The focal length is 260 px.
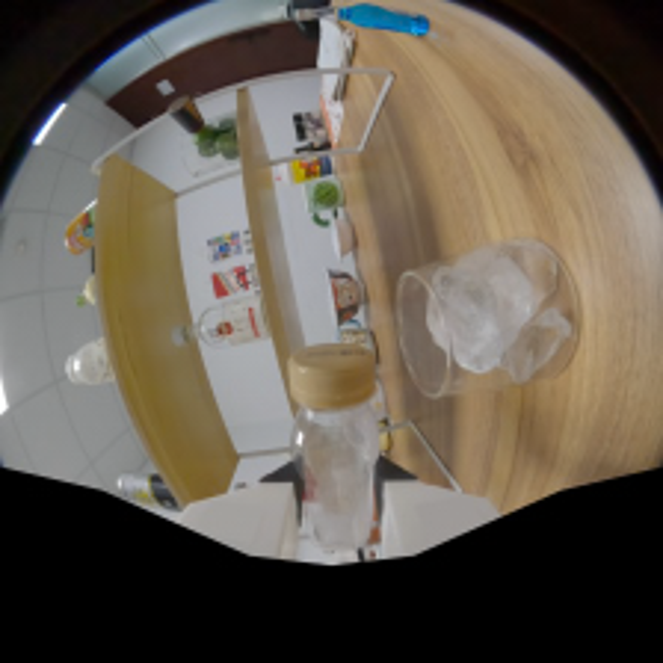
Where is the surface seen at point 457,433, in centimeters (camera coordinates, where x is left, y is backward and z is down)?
(-13.9, -24.8, 11.2)

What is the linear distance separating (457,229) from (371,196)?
24.1cm

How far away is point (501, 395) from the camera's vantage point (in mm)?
162

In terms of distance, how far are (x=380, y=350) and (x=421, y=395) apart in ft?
0.80

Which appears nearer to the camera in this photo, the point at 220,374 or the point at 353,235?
the point at 353,235

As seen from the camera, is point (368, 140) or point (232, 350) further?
point (232, 350)

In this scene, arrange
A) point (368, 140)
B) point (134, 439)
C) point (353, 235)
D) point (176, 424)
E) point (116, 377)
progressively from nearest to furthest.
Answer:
point (116, 377)
point (176, 424)
point (368, 140)
point (353, 235)
point (134, 439)

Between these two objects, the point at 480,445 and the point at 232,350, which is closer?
the point at 480,445

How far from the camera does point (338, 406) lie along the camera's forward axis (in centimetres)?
9.0

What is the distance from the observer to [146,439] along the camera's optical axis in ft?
0.63

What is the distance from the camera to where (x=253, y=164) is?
170 mm

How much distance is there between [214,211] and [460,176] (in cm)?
219.0

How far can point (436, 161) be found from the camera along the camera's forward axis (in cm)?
16.9

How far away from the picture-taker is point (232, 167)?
5.809 ft

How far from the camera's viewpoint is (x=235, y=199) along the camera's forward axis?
1.83 metres

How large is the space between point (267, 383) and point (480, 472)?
2047 millimetres

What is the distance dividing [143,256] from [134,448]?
213.2cm

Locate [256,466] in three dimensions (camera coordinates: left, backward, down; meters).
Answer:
(0.507, -1.522, 0.893)

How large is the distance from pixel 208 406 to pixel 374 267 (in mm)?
377

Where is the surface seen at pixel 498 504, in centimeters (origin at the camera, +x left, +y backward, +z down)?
(-15.4, -15.7, 15.8)

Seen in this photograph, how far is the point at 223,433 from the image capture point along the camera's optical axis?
0.38m

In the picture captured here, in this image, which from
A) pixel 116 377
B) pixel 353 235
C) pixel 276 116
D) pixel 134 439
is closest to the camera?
pixel 116 377

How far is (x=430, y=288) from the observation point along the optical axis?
0.321ft
